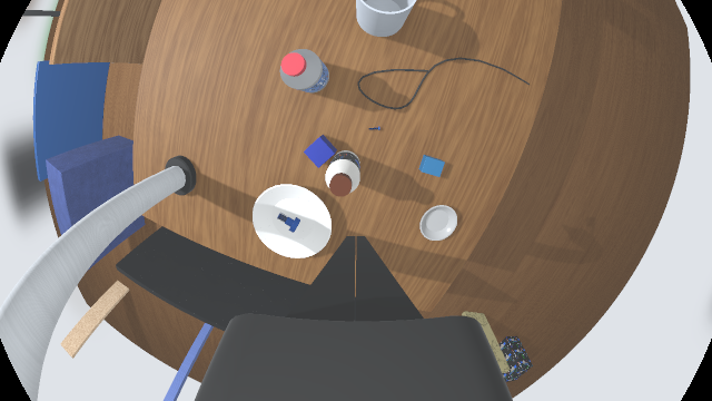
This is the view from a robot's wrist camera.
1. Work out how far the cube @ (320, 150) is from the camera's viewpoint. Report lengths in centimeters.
around 38.5 centimeters
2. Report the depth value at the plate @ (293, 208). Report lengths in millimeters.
around 463 millimeters
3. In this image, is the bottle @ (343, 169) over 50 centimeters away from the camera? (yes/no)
no
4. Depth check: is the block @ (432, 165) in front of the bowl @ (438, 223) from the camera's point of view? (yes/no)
yes
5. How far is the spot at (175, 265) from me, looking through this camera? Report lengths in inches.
around 21.3 inches
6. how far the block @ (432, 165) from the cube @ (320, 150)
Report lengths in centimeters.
around 19.7 centimeters
